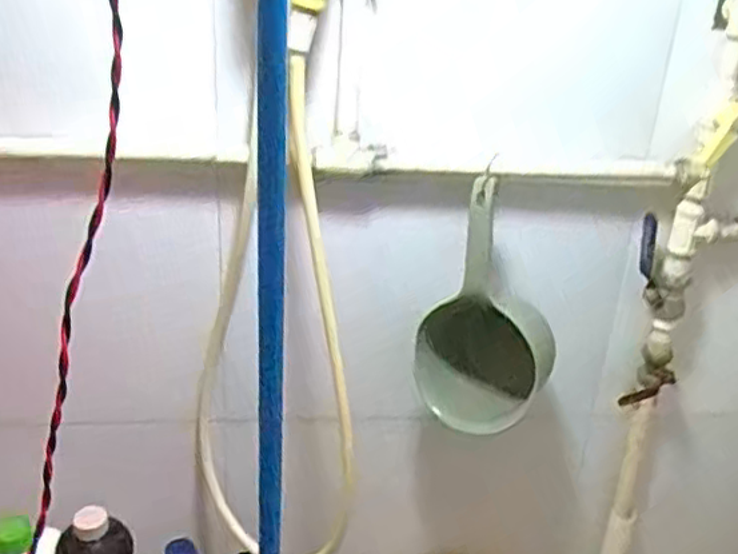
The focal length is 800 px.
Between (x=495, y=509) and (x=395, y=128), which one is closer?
(x=395, y=128)

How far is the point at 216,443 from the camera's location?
954 mm

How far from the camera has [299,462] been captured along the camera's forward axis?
37.30 inches

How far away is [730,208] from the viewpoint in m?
0.839

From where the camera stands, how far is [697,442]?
3.090ft

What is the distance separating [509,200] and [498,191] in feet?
0.055

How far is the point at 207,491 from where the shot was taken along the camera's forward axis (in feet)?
3.298

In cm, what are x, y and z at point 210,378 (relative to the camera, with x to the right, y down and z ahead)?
(-17.9, 11.4, 89.8)

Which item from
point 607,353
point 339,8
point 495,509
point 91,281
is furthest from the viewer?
point 495,509

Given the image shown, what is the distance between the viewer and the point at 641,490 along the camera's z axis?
3.182ft

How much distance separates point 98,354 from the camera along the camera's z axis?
2.808ft

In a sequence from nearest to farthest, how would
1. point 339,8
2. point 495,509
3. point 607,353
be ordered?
point 339,8 → point 607,353 → point 495,509

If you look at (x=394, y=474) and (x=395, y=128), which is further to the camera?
(x=394, y=474)

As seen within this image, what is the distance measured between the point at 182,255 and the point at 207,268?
0.096 ft

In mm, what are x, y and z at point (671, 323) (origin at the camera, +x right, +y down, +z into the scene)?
(333, 51, 874)

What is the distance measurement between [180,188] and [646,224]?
18.39 inches

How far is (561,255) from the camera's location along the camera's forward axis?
810mm

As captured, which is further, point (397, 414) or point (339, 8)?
point (397, 414)

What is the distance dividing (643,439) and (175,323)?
1.833ft

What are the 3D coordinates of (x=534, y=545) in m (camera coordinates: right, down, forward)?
(0.209, 0.339, 1.004)

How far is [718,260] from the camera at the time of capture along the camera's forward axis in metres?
0.836

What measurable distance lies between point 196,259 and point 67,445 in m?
0.318

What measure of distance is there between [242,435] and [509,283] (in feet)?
1.219
